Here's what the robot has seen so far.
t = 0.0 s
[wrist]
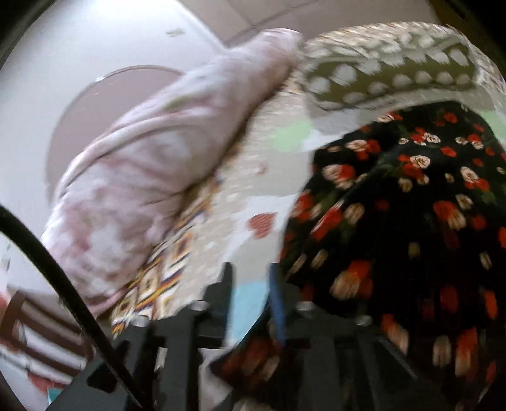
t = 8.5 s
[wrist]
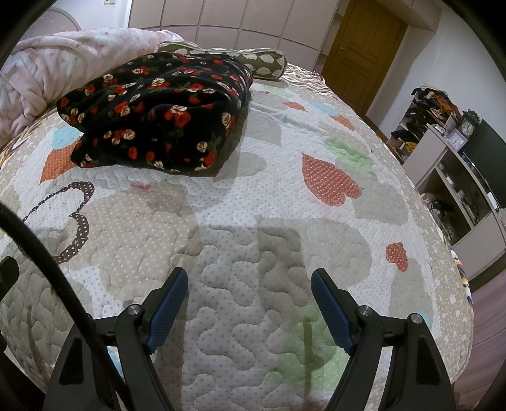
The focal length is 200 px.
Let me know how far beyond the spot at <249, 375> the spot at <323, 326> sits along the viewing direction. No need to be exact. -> 3cm
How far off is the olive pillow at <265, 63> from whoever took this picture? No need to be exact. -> 45cm
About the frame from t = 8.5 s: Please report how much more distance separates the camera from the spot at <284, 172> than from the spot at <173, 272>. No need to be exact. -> 11cm
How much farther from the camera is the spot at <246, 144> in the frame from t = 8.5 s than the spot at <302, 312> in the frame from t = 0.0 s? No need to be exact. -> 16cm
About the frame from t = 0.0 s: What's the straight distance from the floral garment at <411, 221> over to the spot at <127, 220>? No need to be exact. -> 46cm
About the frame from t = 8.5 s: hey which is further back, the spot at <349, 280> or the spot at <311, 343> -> The spot at <349, 280>
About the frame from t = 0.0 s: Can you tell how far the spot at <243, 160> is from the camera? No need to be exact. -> 39cm
